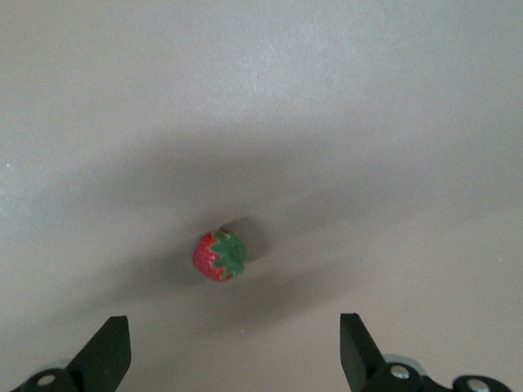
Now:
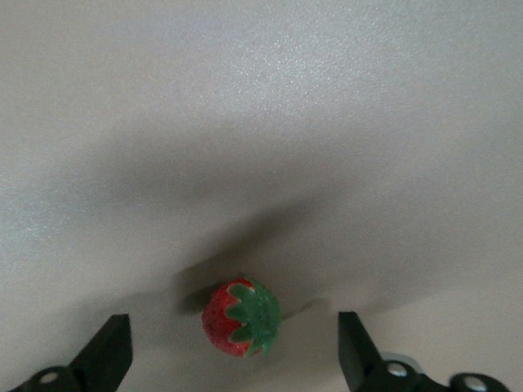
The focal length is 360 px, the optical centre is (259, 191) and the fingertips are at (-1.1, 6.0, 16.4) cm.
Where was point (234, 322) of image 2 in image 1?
[215, 256]
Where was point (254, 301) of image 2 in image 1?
[229, 243]
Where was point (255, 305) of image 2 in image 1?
[229, 245]
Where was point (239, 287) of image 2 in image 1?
[220, 234]
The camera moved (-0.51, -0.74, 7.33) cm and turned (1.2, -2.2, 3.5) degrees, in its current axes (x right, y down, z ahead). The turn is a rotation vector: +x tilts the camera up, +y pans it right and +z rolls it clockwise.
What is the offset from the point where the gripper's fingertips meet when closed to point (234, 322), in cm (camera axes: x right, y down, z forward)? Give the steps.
Same point in image 1: (215, 256)
Lens distortion: small
Corrected for the turn = (215, 256) rotated by (-1.2, 2.2, -3.5) degrees = (233, 266)
Parallax in y = 266 - 322 = -56 px
Pixels from centre = 266 - 191 = 75 px
Depth = (focal length * move down - pixels from centre * move ahead) / parallax = (360 * (-0.74) - 75 * 7.33) / (-56) = (-266.4 - 549.75) / (-56) = -816.15 / (-56) = 14.6 cm
Right of the camera = (x - centre x) * depth / focal length = (234 - 259) * 14.6 / 360 = -1.0 cm
Down from the camera = (y - centre y) * depth / focal length = (322 - 191) * 14.6 / 360 = 5.3 cm
Offset = (right, down, depth) - fingertips = (-1.0, 5.3, 14.6) - (-1.1, 6.0, 16.4) = (0.1, -0.7, -1.8) cm
If I closed now, would that point be between the fingertips? yes
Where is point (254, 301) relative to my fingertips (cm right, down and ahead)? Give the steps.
Same point in image 1: (229, 243)
Lens distortion: small
Corrected for the turn = (229, 243) rotated by (-1.2, 2.2, -3.5) degrees = (246, 252)
Parallax in y = 252 - 301 = -49 px
Pixels from centre = 252 - 191 = 61 px
Depth = (focal length * move down - pixels from centre * move ahead) / parallax = (360 * (-0.74) - 61 * 7.33) / (-49) = (-266.4 - 447.13) / (-49) = -713.53 / (-49) = 14.6 cm
Right of the camera = (x - centre x) * depth / focal length = (254 - 259) * 14.6 / 360 = -0.2 cm
Down from the camera = (y - centre y) * depth / focal length = (301 - 191) * 14.6 / 360 = 4.5 cm
Offset = (right, down, depth) - fingertips = (-0.2, 4.5, 14.6) - (-1.1, 6.0, 16.4) = (0.9, -1.5, -1.8) cm
If I closed now, would that point be between the fingertips? maybe
